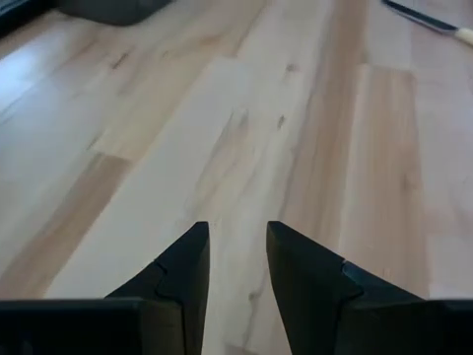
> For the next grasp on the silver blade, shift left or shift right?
right
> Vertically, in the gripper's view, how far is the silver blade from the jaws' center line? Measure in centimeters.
10.4 up
